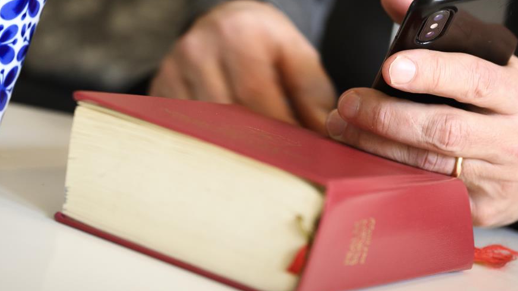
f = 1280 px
Give me the range from the camera to the black smartphone at (470, 22). Measure in centimetres. Leave out the unit.
Answer: 57.6
